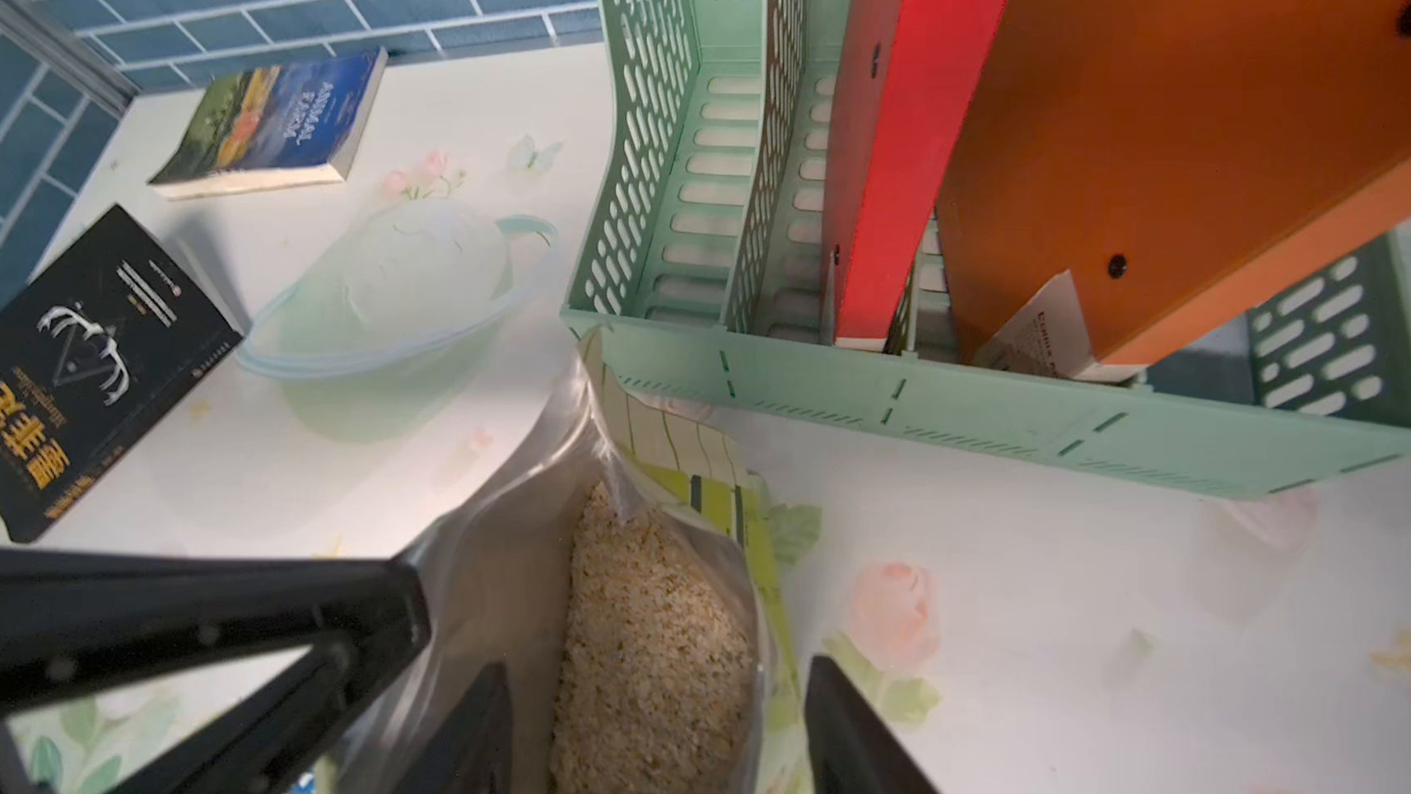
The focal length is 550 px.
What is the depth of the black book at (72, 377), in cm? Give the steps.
Physical span ≈ 15.2 cm
Opposite edges: (6, 306), (134, 443)
Span in the image = sqrt((134 - 6)^2 + (443 - 306)^2) = 187 px
Distance from the camera = focal length * physical span / span in the image = 550 * 15.2 / 187 = 44.7 cm
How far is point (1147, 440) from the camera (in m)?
0.236
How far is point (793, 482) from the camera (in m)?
0.318
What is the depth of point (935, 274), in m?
0.342
